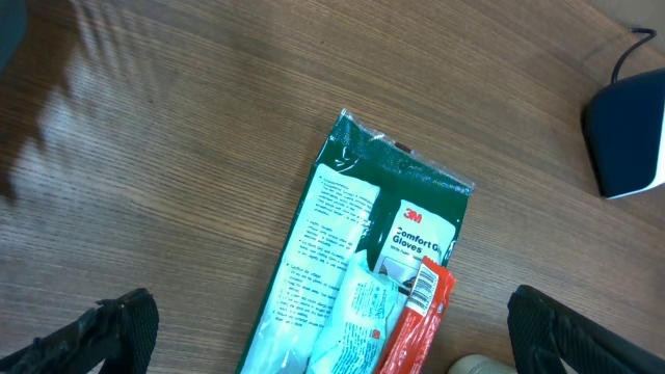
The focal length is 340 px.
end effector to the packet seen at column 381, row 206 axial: 158 mm
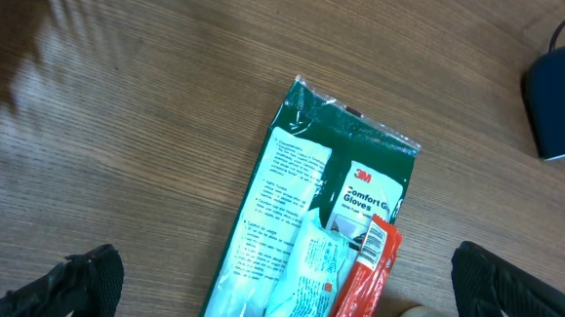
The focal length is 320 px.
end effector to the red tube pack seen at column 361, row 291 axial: 81 mm
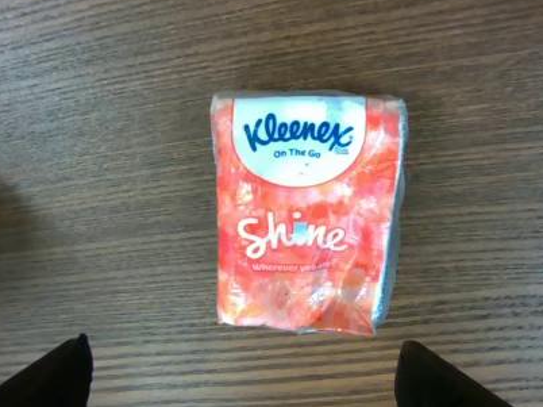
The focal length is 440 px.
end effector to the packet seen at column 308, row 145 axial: 44 mm
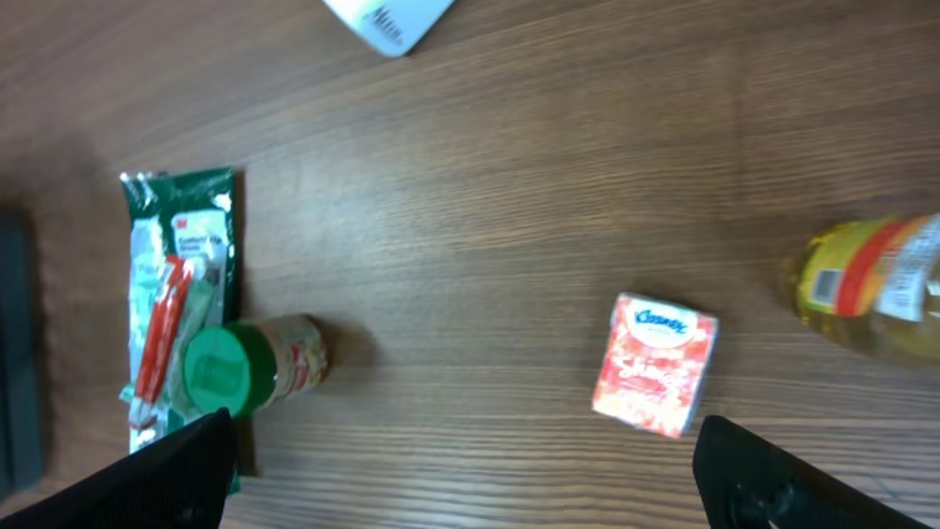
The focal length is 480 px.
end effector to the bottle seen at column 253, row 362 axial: 190 mm
